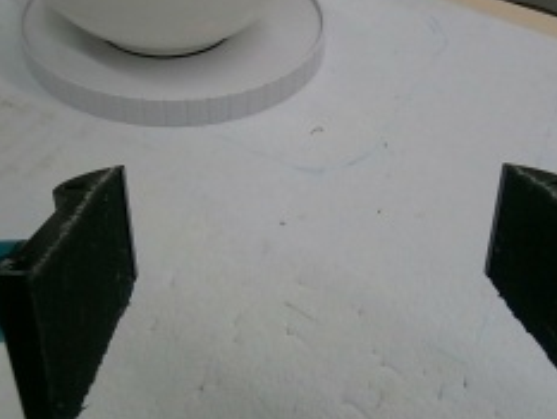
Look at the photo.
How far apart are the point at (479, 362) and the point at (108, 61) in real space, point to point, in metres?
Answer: 0.214 m
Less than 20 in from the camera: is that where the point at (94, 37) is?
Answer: yes
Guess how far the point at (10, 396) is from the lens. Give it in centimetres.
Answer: 15.7 cm
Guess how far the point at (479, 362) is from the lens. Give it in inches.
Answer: 7.0 in
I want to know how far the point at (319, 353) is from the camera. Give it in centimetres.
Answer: 17.5 cm
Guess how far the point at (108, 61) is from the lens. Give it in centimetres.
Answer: 25.9 cm
